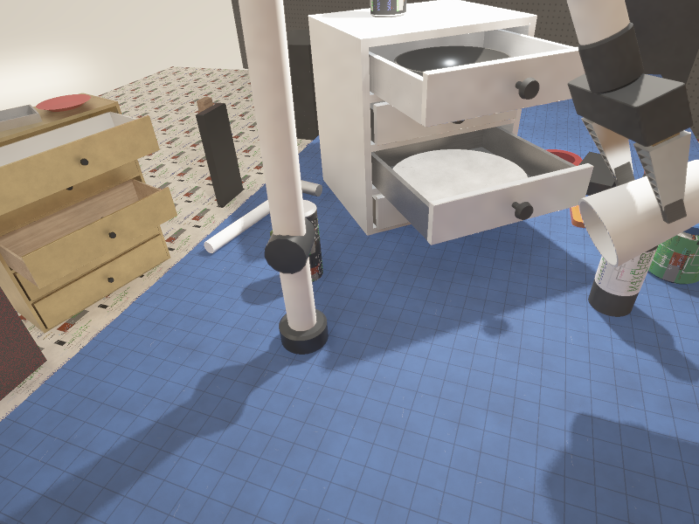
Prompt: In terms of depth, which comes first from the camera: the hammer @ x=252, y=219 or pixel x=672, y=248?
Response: The closer one is pixel x=672, y=248.

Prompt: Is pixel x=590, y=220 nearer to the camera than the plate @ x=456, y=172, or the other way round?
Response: Closer: pixel x=590, y=220

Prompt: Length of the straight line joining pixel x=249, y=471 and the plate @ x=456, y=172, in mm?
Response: Around 611 mm, point to point.

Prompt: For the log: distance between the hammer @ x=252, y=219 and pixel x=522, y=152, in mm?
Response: Just about 528 mm.

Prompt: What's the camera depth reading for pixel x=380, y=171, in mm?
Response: About 803 mm from the camera.

